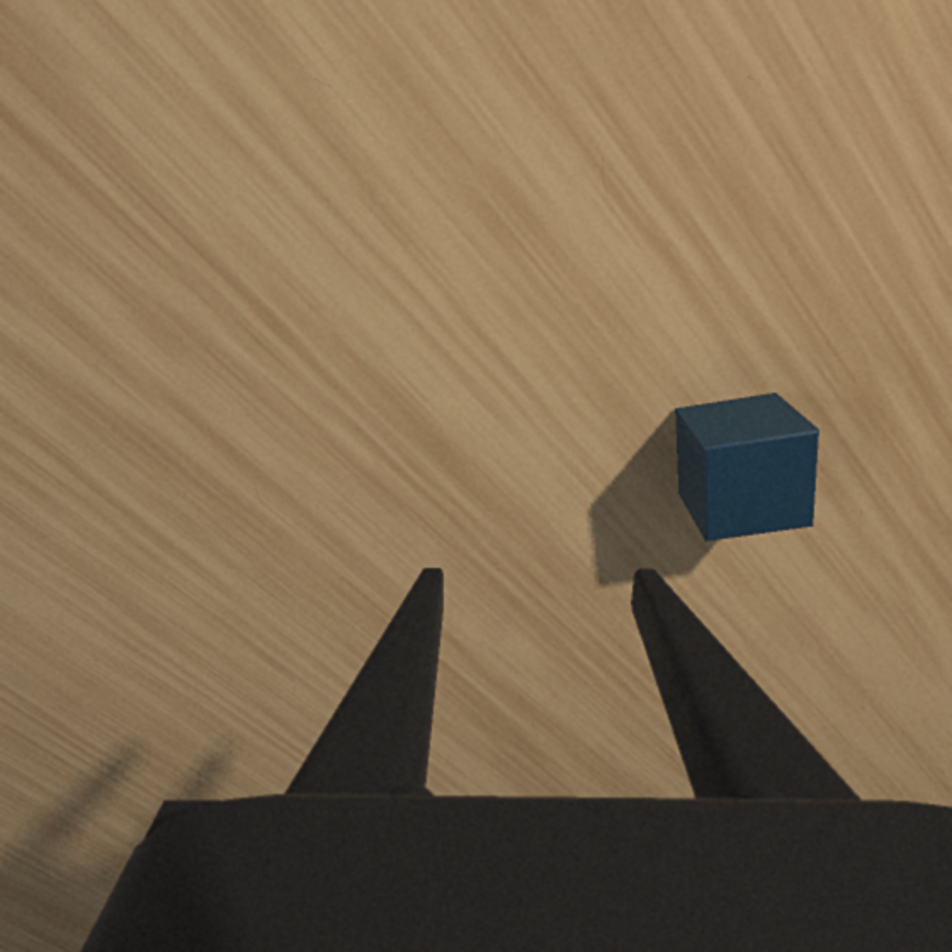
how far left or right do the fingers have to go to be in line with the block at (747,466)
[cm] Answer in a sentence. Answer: The lateral offset of the block at (747,466) from the gripper fingertips is 8.4cm right.
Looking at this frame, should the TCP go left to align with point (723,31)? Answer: No.
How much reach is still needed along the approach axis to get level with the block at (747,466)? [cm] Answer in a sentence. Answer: The fingertips would draw even with the block at (747,466) after a forward move of 11.7cm.
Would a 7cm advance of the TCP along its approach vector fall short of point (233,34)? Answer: Yes.
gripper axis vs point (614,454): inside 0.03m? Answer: No.
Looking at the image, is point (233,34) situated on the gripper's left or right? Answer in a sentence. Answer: In this image, point (233,34) sits on the gripper's left.
